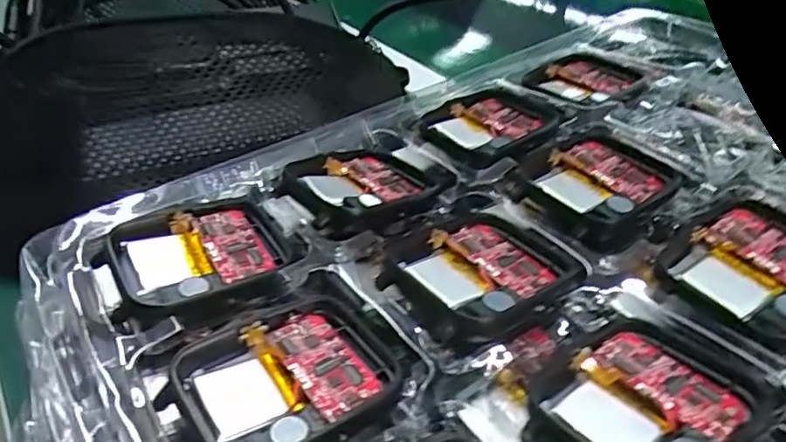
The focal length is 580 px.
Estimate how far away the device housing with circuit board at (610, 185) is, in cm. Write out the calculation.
Edges: (528, 154), (642, 229)
Actual size: about 4.3 cm
Apparent size = sqrt((642 - 528)^2 + (229 - 154)^2) = 136 px
Distance = focal length * actual size / apparent size = 580 * 4.3 / 136 = 18.3 cm
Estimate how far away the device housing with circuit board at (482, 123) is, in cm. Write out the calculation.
Edges: (434, 145), (551, 106)
Actual size: about 4.5 cm
Apparent size = sqrt((551 - 434)^2 + (145 - 106)^2) = 123 px
Distance = focal length * actual size / apparent size = 580 * 4.5 / 123 = 21.2 cm
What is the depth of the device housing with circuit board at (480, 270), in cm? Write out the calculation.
Edges: (376, 278), (585, 277)
Actual size: about 5.5 cm
Apparent size = sqrt((585 - 376)^2 + (278 - 277)^2) = 209 px
Distance = focal length * actual size / apparent size = 580 * 5.5 / 209 = 15.3 cm
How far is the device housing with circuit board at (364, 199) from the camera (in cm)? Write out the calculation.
Edges: (296, 201), (446, 169)
Actual size: about 4.8 cm
Apparent size = sqrt((446 - 296)^2 + (201 - 169)^2) = 153 px
Distance = focal length * actual size / apparent size = 580 * 4.8 / 153 = 18.2 cm
